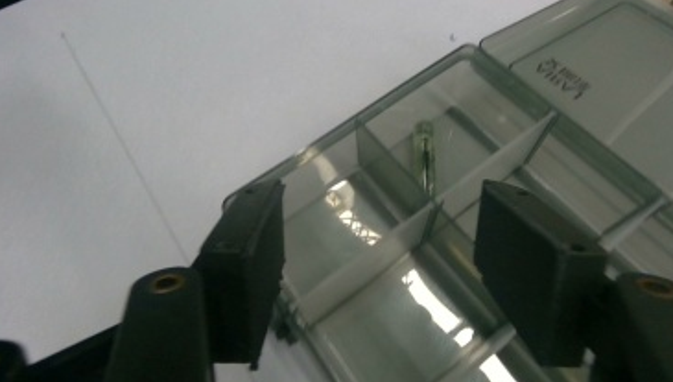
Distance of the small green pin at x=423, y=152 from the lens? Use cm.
19.9 centimetres
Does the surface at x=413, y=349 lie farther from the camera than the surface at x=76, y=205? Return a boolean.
false
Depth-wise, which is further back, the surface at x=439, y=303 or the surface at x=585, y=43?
the surface at x=585, y=43
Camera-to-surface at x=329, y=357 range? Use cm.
16.1 centimetres
